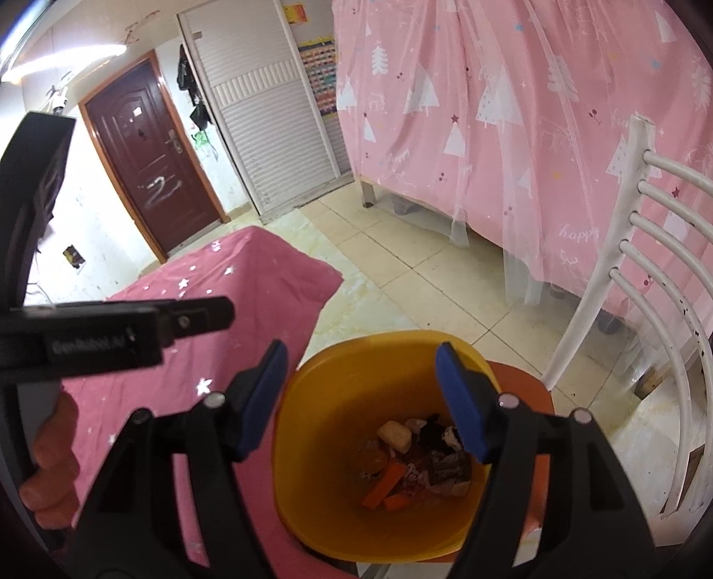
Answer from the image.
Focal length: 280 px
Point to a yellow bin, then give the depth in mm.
[311, 387], 281mm
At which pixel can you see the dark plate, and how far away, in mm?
This image doesn't seem to have a dark plate in it.
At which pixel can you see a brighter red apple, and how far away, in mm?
I don't see a brighter red apple.
